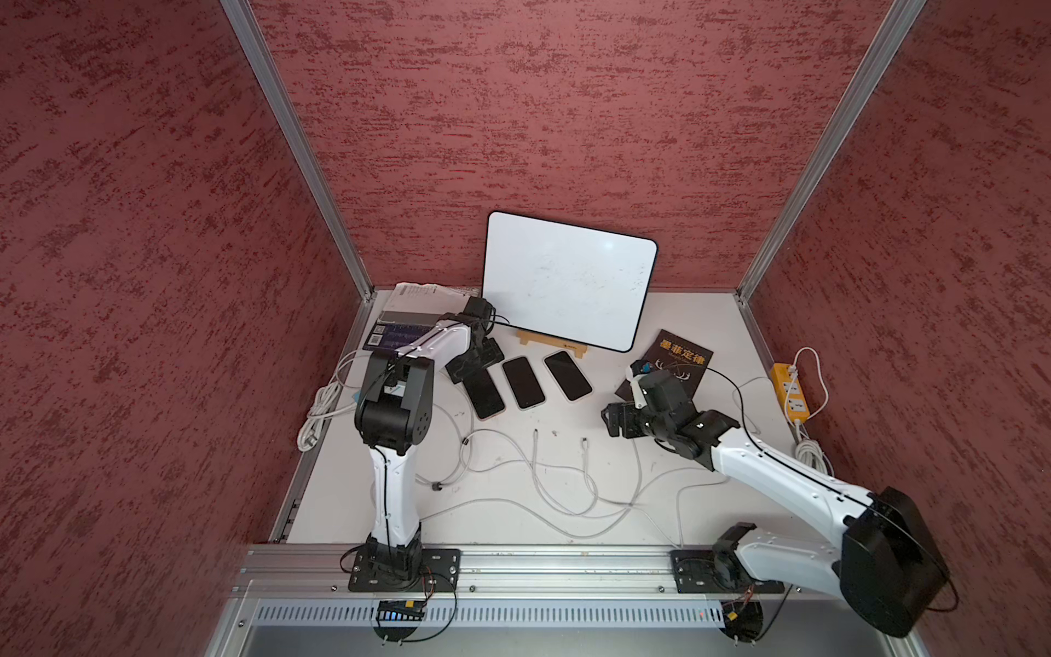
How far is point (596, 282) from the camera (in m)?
0.971
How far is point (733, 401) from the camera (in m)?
0.997
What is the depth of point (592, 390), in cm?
99.7
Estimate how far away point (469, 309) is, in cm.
86.1
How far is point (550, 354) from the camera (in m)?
1.068
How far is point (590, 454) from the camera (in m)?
0.908
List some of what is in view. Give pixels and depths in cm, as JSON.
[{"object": "phone with white case", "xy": [526, 391], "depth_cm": 99.5}, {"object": "black phone on right", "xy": [571, 381], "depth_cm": 101.3}, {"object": "wooden board stand", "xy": [525, 336], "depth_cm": 107.1}]
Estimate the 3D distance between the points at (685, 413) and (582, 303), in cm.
41.6
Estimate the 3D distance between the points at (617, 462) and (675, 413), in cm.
30.0
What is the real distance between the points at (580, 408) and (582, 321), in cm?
21.9
